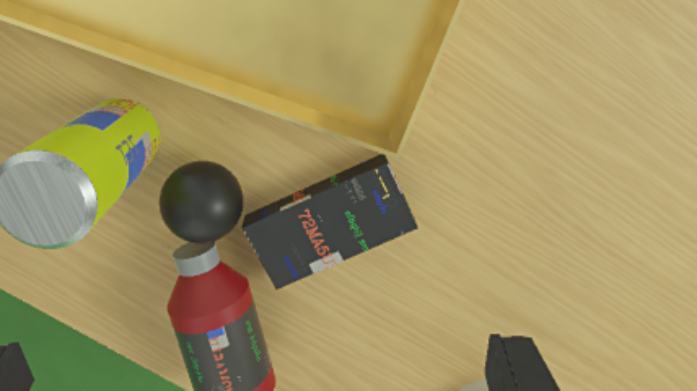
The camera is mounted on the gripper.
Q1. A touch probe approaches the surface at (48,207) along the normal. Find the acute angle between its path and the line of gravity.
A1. 0°

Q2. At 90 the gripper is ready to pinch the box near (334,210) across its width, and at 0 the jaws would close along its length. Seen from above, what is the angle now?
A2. 23°

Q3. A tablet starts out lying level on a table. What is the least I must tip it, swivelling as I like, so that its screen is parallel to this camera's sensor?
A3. 21°

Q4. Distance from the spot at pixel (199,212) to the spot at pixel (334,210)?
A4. 4 in

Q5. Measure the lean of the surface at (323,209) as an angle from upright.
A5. 90°

